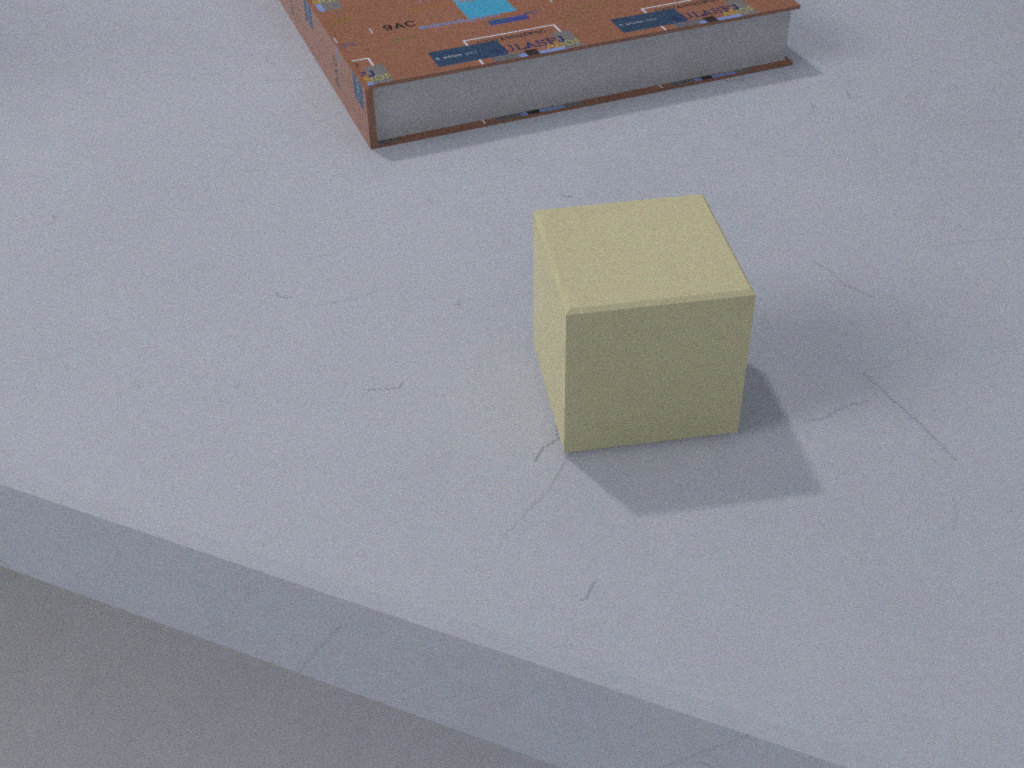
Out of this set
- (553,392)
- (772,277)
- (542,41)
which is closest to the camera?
(553,392)

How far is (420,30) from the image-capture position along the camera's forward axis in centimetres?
33.5

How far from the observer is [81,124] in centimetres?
33.5

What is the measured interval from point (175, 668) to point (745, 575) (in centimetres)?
109.0

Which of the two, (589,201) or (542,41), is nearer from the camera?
(589,201)

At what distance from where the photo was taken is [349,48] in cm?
32.8

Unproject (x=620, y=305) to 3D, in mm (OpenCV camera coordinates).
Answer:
(18, -13, 214)

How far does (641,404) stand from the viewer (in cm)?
22.8

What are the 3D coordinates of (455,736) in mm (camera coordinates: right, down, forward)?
(-51, 320, 1146)

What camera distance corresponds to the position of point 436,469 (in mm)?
231

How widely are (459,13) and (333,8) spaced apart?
35 millimetres

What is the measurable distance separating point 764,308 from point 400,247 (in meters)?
0.083

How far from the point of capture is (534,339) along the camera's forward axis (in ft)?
0.841

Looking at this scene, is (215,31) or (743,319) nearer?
(743,319)

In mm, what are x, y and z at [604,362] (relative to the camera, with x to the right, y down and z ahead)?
(16, -4, 221)

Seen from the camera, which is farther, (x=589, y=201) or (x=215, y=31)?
(x=215, y=31)

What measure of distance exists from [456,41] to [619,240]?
0.124m

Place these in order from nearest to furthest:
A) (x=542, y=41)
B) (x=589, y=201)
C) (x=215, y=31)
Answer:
(x=589, y=201), (x=542, y=41), (x=215, y=31)

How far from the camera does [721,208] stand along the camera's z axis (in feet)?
0.979

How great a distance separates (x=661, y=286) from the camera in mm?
217

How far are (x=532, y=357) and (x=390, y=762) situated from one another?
37.09 inches

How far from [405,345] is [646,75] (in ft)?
0.414

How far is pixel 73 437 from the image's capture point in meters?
0.239
